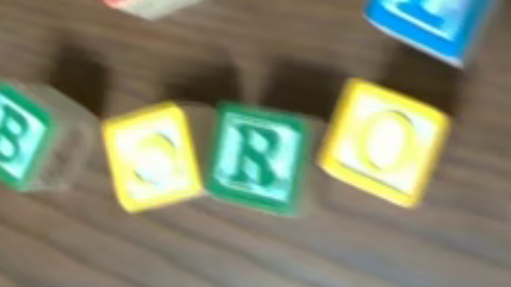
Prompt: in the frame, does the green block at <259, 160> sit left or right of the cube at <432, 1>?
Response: left

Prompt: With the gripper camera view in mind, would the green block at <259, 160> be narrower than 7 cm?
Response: yes

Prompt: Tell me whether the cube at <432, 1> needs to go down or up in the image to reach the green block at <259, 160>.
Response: down

